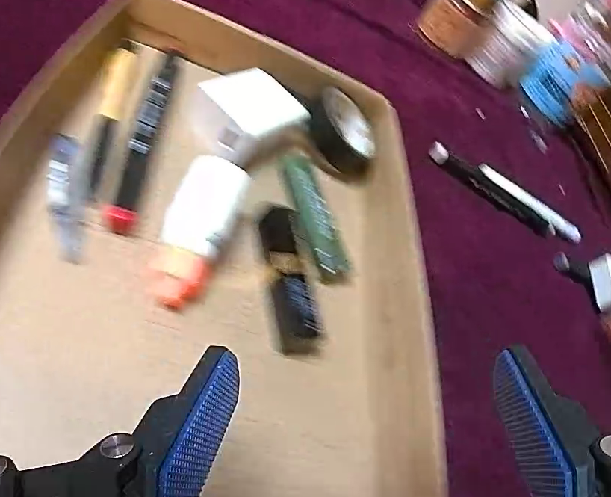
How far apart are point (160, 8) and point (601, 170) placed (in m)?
0.62

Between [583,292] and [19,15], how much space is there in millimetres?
527

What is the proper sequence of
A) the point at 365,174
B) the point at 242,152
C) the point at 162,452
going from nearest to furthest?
the point at 162,452 < the point at 242,152 < the point at 365,174

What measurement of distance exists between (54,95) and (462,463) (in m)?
0.28

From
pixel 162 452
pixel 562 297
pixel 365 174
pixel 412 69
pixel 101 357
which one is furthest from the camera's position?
pixel 412 69

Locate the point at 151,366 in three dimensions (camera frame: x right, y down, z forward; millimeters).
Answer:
(-63, 47, 174)

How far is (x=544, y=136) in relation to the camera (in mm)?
560

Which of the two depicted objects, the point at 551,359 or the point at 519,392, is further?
the point at 551,359

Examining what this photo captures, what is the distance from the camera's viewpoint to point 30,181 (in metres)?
0.19

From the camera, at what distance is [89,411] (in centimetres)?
15.2

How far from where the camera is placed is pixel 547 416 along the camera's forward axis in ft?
0.26

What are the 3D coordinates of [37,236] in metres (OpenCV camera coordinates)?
(-0.118, -0.004, 0.177)

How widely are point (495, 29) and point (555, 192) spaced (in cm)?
23.3

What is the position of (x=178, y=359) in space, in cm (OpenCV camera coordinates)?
(-5.3, 4.5, 18.1)

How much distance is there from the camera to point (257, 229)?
0.23 metres

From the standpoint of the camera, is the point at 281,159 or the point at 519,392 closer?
the point at 519,392

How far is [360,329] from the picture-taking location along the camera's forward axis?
236 millimetres

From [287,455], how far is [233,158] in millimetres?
156

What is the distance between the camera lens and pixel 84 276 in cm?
17.9

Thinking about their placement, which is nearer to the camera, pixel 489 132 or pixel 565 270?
pixel 565 270

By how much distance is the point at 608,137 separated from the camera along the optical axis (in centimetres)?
119.3

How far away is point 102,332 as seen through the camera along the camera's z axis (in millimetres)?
171

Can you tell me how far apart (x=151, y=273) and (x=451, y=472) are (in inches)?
7.00
